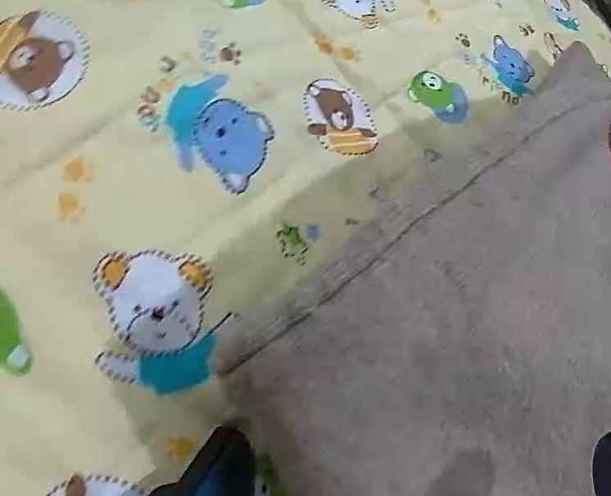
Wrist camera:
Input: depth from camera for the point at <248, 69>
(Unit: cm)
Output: Depth: 14.9cm.
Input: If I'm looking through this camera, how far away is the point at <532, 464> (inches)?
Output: Its depth is about 4.9in.
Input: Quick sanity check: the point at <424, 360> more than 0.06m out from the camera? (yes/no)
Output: Yes.
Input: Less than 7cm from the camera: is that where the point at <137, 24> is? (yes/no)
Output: No.
